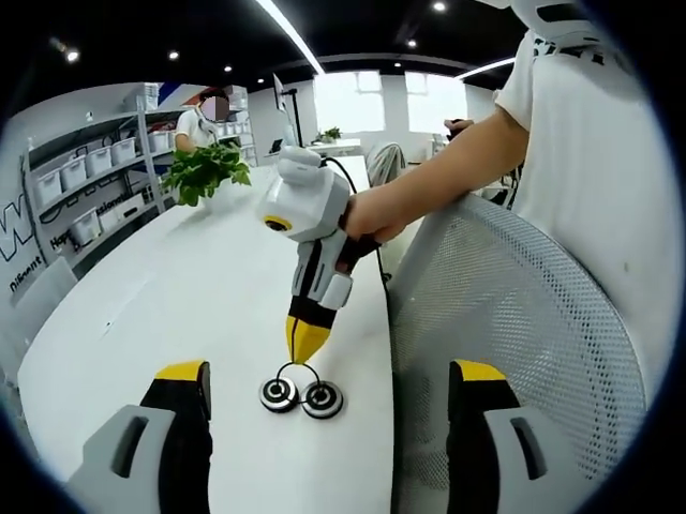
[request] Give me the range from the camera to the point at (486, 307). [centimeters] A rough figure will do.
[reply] 18 centimeters
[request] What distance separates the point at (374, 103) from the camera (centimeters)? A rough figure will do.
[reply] 422 centimeters
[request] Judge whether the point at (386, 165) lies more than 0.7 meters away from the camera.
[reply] yes
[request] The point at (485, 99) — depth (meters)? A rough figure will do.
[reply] 3.51 meters
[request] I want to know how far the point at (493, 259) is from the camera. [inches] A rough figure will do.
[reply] 7 inches
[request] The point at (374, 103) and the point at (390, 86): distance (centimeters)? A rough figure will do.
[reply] 60 centimeters
